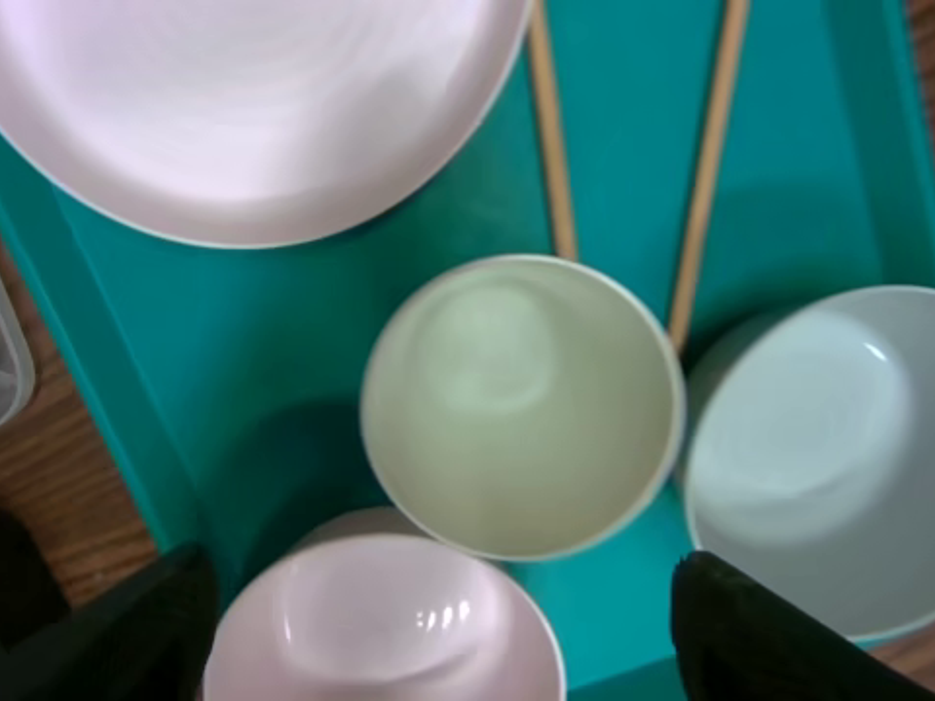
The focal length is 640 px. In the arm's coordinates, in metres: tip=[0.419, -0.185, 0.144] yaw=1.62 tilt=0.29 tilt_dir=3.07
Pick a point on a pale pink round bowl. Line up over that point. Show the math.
Pale pink round bowl: at (378, 620)
Going straight down, the gripper lands at: (432, 387)
Offset right in the picture ~ -0.021 m
Offset up in the picture ~ -0.100 m
Picture right, in the arm's axes = (cos(yaw), sin(yaw)) = (cos(1.62), sin(1.62)) = (-0.049, 0.999)
Picture up, in the arm's axes = (-sin(yaw), cos(yaw)) = (-0.999, -0.049)
Move = offset right * picture right + offset up * picture up = -0.021 * (-0.049, 0.999) + (-0.100) * (-0.999, -0.049) = (0.101, -0.016) m
Goal = tip + move = (0.419, -0.185) + (0.101, -0.016) = (0.520, -0.201) m
Length of the move = sqrt(0.101**2 + (-0.016)**2) = 0.102 m
Lined up to begin with (within 0.02 m)? 0.102 >= 0.02, so no
